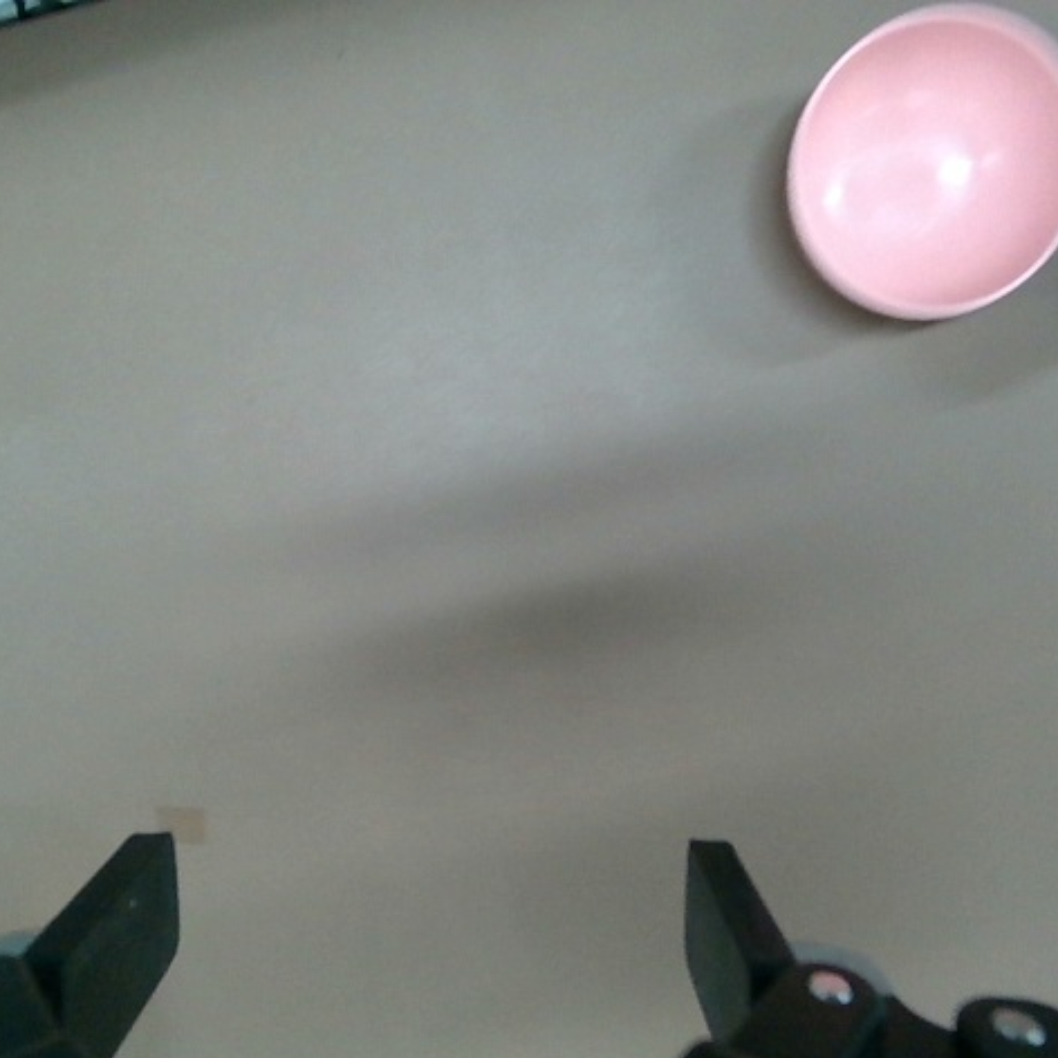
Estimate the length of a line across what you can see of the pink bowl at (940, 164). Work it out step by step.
Real size ≈ 13.6 cm
Edges: (838, 59), (1043, 264)
Size in pixels = sqrt((1043 - 838)^2 + (264 - 59)^2) = 290 px
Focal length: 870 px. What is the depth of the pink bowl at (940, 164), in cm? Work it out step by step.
Depth = focal length * real size / size in pixels = 870 * 13.6 / 290 = 40.8 cm
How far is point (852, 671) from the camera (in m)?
0.492
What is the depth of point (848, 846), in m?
0.508
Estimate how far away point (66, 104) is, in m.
0.467
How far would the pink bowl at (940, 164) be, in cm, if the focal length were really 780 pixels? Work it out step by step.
Depth = focal length * real size / size in pixels = 780 * 13.6 / 290 = 36.6 cm
